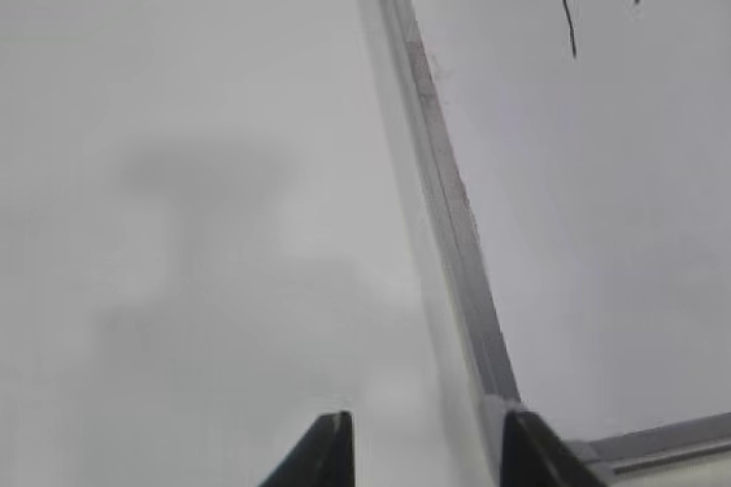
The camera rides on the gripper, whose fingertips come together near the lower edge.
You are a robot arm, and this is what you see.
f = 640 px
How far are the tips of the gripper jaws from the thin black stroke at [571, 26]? 36.8 centimeters
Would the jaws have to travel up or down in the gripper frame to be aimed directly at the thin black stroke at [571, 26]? up
